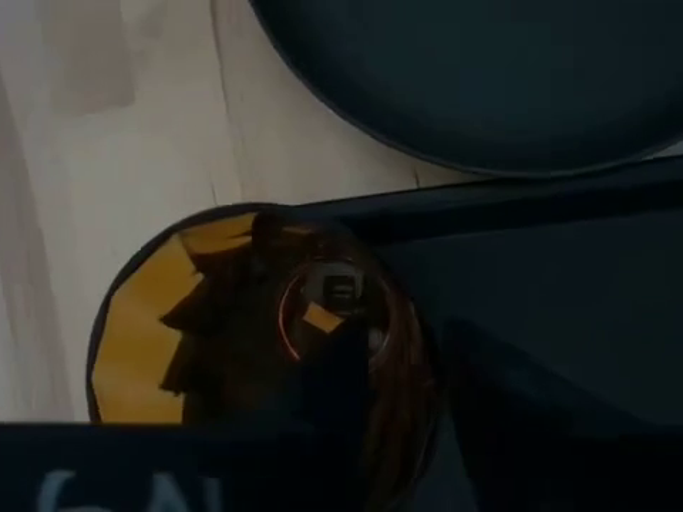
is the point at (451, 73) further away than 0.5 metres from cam No
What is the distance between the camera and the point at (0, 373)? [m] 0.251 metres
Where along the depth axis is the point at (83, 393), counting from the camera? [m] 0.244 metres
